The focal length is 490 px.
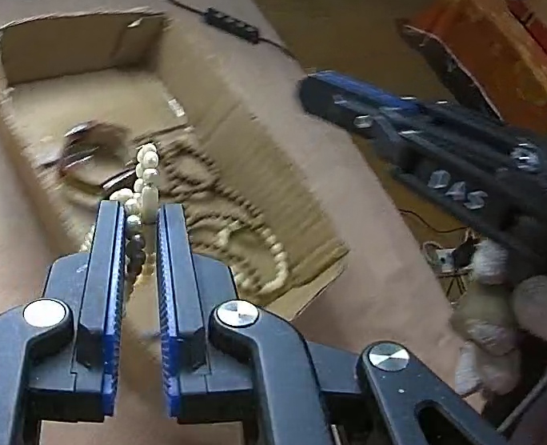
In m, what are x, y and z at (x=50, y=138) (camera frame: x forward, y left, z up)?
(0.327, 0.160, 0.057)

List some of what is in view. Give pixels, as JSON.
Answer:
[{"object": "cream bead necklace", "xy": [145, 176]}]

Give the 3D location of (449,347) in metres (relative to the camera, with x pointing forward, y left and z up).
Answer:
(0.470, -0.181, -0.133)

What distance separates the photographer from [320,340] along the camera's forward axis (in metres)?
0.385

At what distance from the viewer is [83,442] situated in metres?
0.253

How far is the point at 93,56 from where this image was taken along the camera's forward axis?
368mm

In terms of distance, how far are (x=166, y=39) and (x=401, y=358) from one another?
0.378m

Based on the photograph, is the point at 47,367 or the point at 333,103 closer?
the point at 47,367

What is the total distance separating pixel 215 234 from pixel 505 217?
0.249m

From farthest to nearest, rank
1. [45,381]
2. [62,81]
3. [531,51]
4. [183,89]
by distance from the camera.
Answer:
[531,51], [183,89], [62,81], [45,381]

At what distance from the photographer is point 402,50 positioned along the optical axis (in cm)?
161.9

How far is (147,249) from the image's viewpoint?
0.393 ft

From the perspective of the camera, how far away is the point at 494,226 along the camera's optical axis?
0.487ft

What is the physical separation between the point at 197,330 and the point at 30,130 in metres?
0.300

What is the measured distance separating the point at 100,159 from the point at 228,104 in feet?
0.362

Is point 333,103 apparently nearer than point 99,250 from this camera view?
No

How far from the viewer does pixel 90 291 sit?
85mm

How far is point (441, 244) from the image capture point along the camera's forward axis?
1.131m
